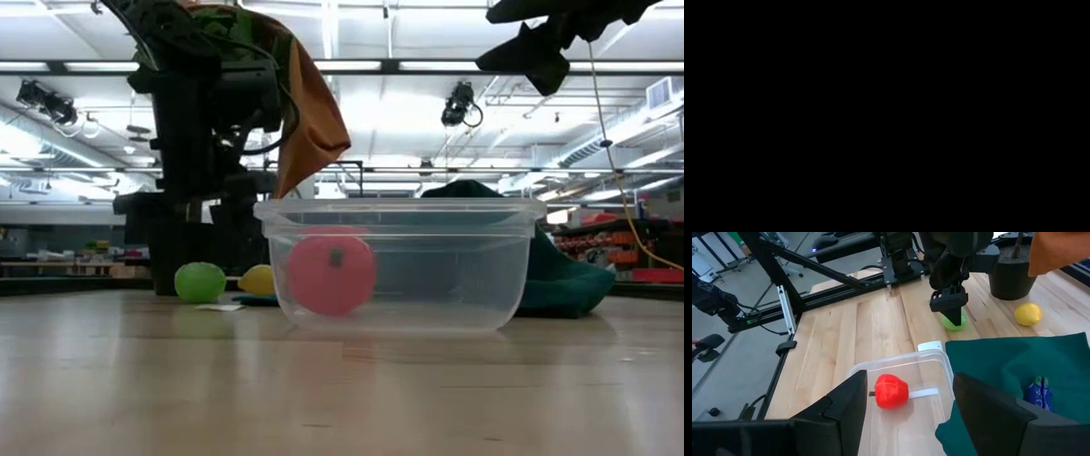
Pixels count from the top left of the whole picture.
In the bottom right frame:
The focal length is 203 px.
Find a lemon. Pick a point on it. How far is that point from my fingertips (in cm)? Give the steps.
Where the fingertips would meet: at (909, 380), depth ~ 10.9 cm
Lemon: at (1028, 313), depth ~ 37.9 cm
Ahead = object depth - fingertip depth = 37.9 - 10.9 = 27.0 cm
Right of the fingertips ~ 25.1 cm
Down from the fingertips ~ -8.0 cm
Straight-line distance = sqrt(ahead**2 + right**2 + down**2) = sqrt(27.0**2 + 25.1**2 + (-8.0)**2) = 37.7 cm
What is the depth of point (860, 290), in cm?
65.3
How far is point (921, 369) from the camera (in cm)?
35.8
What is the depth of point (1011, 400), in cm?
7.4
